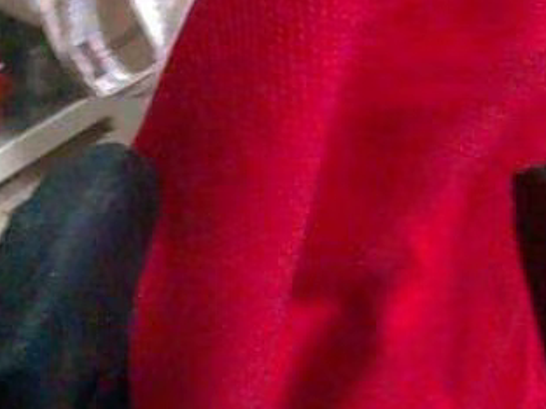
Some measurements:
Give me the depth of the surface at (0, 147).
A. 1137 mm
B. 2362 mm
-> A. 1137 mm
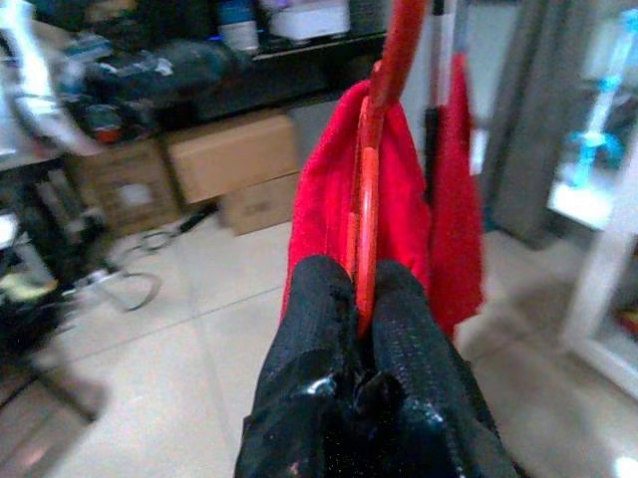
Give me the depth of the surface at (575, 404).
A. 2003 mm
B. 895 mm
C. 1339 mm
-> B. 895 mm
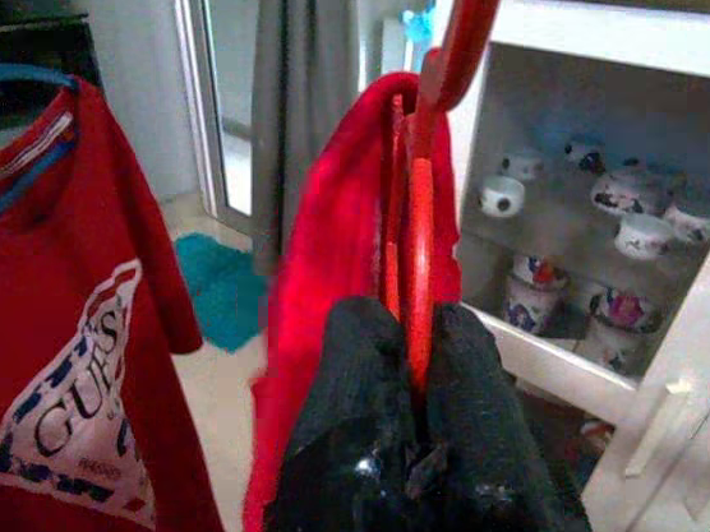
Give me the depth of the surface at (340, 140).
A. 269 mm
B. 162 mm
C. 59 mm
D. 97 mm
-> B. 162 mm
